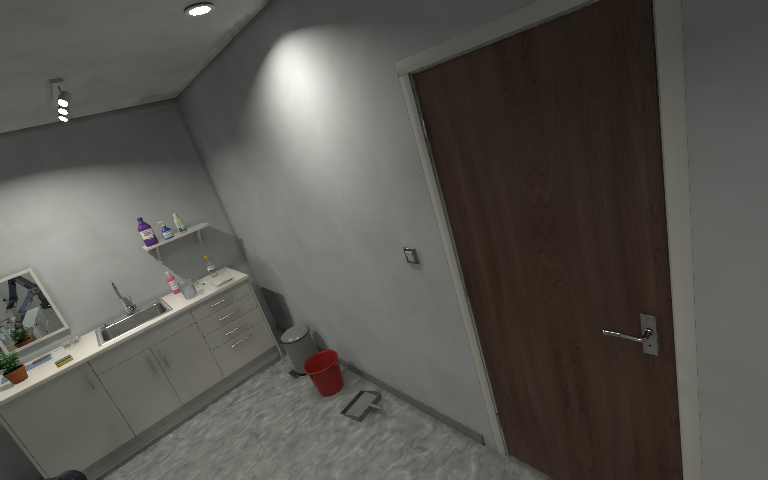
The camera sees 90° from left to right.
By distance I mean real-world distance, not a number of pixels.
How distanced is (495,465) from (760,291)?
157.8cm

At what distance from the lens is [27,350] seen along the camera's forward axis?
117.64 inches

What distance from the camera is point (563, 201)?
4.095 ft

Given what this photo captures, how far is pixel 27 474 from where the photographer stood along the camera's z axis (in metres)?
3.032

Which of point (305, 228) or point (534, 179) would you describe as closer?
point (534, 179)

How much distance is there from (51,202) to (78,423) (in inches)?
66.50

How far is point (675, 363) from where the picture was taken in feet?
3.976

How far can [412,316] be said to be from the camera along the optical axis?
217.3cm

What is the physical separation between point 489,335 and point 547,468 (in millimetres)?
758

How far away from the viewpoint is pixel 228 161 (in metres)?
3.238

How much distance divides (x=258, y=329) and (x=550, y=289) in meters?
2.854

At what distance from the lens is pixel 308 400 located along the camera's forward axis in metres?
3.011

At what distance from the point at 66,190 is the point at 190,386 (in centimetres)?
187.4

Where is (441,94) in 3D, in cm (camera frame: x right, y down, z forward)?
(21.2, -53.7, 141.6)

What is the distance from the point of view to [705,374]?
1.138 m

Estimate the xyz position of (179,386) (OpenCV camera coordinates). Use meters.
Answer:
(-1.683, 1.206, 3.161)

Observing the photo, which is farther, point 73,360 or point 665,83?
point 73,360

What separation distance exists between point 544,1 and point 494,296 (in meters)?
1.085

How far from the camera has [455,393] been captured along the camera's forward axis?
218.7 cm

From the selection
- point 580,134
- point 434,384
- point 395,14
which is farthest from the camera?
point 434,384

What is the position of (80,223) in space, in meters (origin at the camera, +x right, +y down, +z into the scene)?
(-2.488, -0.135, 3.148)

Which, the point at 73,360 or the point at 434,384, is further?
the point at 73,360

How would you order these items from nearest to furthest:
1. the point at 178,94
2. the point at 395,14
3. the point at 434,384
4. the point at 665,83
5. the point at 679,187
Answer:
the point at 665,83 < the point at 679,187 < the point at 395,14 < the point at 434,384 < the point at 178,94
